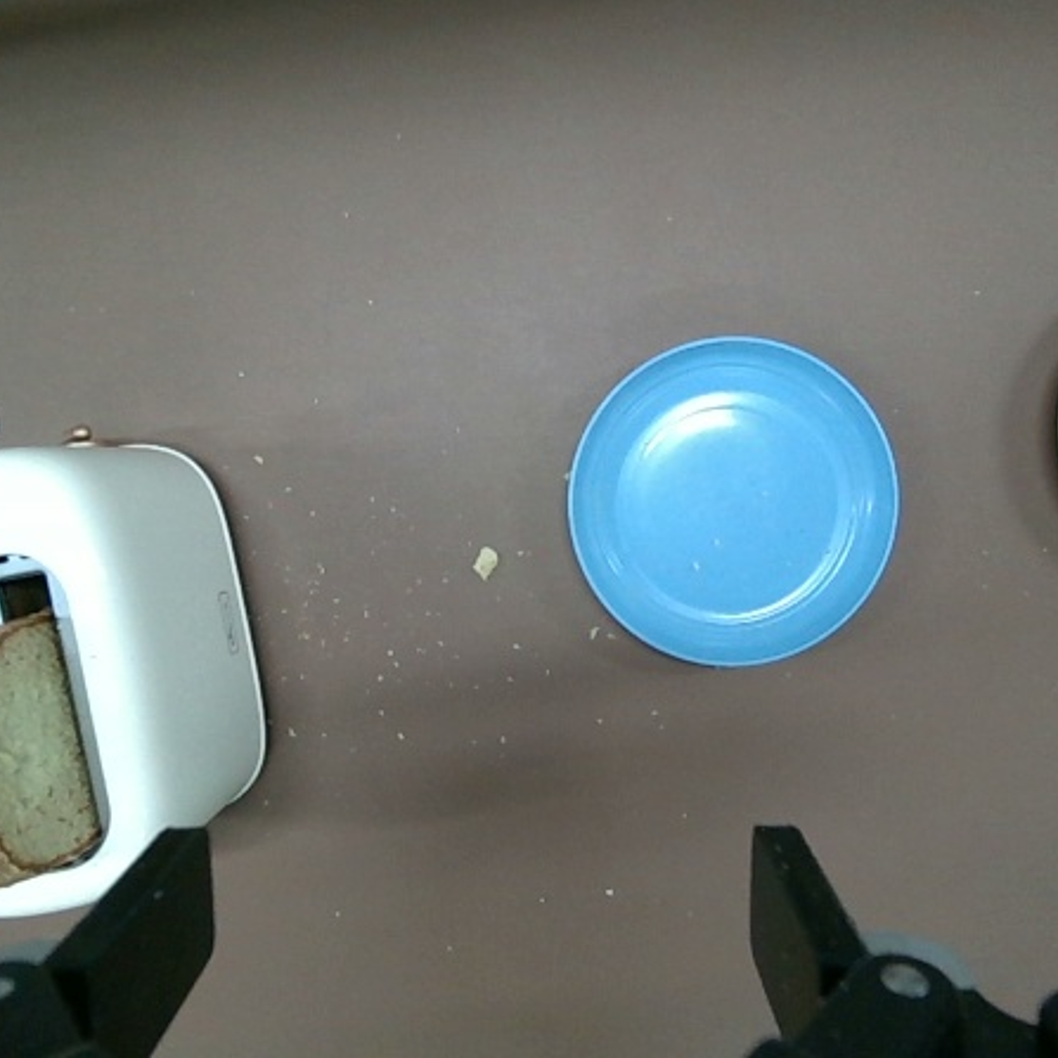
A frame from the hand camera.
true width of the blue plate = 199 mm
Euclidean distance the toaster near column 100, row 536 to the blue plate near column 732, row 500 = 354 mm
